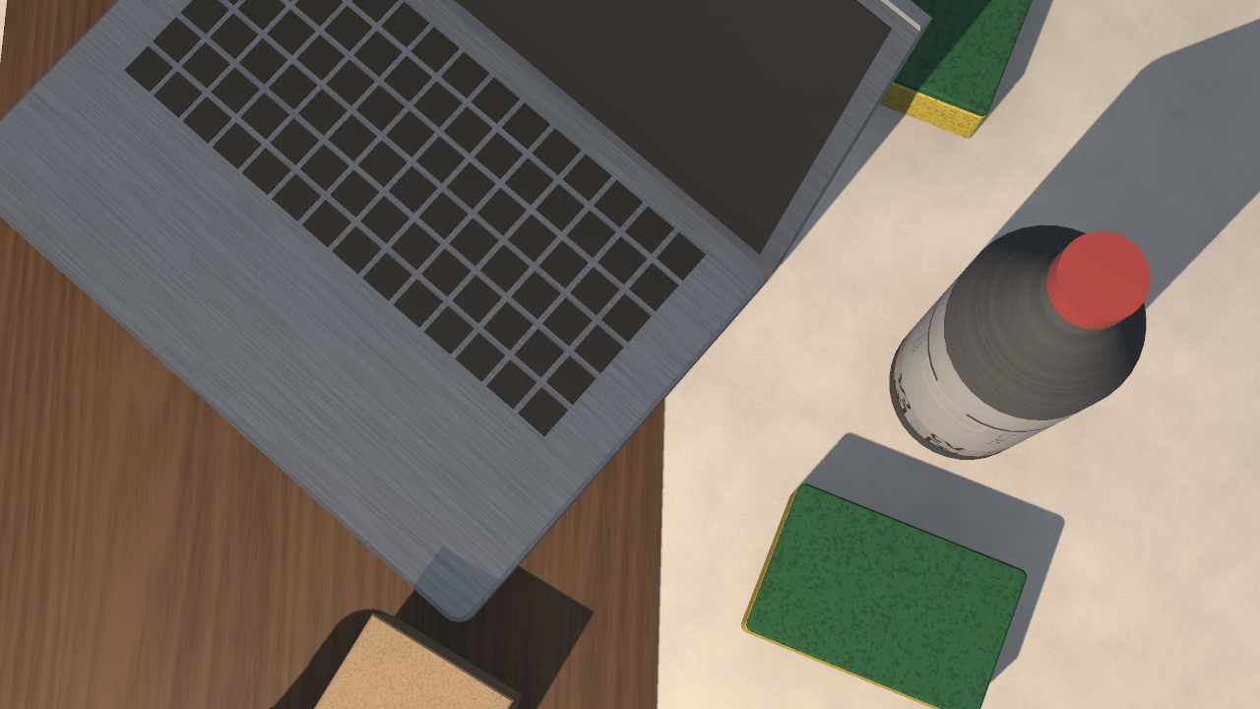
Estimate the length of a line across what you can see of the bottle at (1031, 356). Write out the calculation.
Real span ~ 6.6 cm
Edges: (977, 256), (1065, 419)
Span in the image = sqrt((1065 - 977)**2 + (419 - 256)**2) = 185 px
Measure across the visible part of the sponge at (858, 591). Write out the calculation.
Real span ~ 10.5 cm
Edges: (768, 555), (1001, 648)
Span in the image = sqrt((1001 - 768)**2 + (648 - 555)**2) = 251 px
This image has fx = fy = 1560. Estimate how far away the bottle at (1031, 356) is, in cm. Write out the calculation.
Distance = focal length * real span / span in the image = 1560 * 6.6 / 185 = 55.7 cm
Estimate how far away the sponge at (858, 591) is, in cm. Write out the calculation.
Distance = focal length * real span / span in the image = 1560 * 10.5 / 251 = 65.3 cm
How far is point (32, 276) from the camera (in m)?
0.72
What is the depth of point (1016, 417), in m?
0.58
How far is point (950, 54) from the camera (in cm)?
70.3
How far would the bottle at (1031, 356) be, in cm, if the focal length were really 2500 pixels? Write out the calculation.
Distance = focal length * real span / span in the image = 2500 * 6.6 / 185 = 89.2 cm
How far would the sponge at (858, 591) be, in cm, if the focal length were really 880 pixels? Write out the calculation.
Distance = focal length * real span / span in the image = 880 * 10.5 / 251 = 36.8 cm
